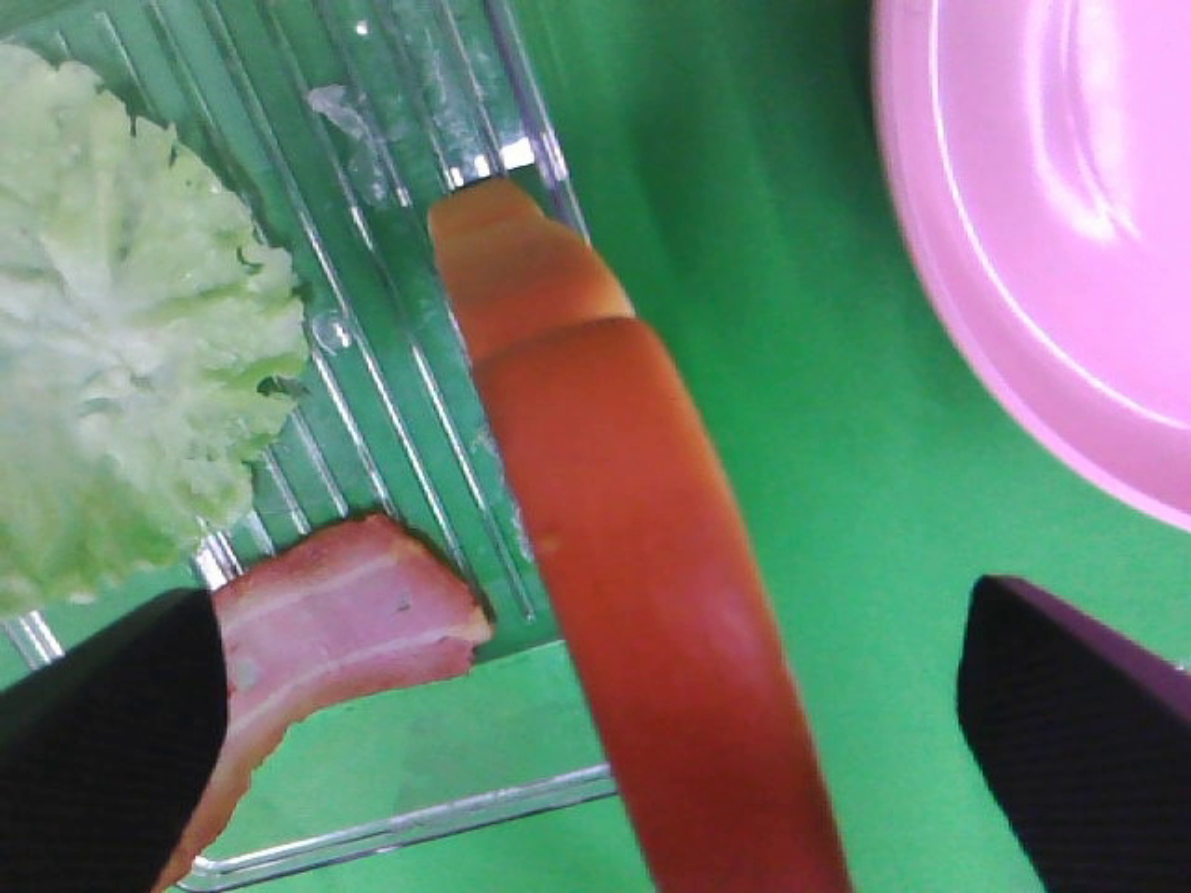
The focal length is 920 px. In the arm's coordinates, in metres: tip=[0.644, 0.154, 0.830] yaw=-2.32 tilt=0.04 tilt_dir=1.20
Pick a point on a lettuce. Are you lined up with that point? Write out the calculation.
Lettuce: pixel (151, 317)
Where the gripper would land: (600, 386)
Error right in the image ≈ -0.100 m
Error up in the image ≈ 0.015 m
Image right, in the arm's axes = (cos(yaw), sin(yaw)) = (cos(-2.32), sin(-2.32)) = (-0.681, -0.732)
Image up, in the arm's axes = (-sin(yaw), cos(yaw)) = (0.732, -0.681)
Move = error right × image right + error up × image up = -0.100 × (-0.681, -0.732) + 0.015 × (0.732, -0.681) = (0.079, 0.063) m
Target = tip + move = (0.644, 0.154) + (0.079, 0.063) = (0.723, 0.217) m
Distance to move = √(0.079² + 0.063²) = 0.101 m
Lined up (within 0.02 m)? 0.101 ≥ 0.02, so no
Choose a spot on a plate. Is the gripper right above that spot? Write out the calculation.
Plate: pixel (1035, 116)
Where the gripper would land: (600, 386)
Error right in the image ≈ 0.083 m
Error up in the image ≈ 0.062 m
Image right, in the arm's axes = (cos(yaw), sin(yaw)) = (cos(-2.32), sin(-2.32)) = (-0.681, -0.732)
Image up, in the arm's axes = (-sin(yaw), cos(yaw)) = (0.732, -0.681)
Move = error right × image right + error up × image up = 0.083 × (-0.681, -0.732) + 0.062 × (0.732, -0.681) = (-0.011, -0.103) m
Target = tip + move = (0.644, 0.154) + (-0.011, -0.103) = (0.633, 0.051) m
Distance to move = √((-0.011)² + (-0.103)²) = 0.104 m
Lined up (within 0.02 m)? 0.104 ≥ 0.02, so no
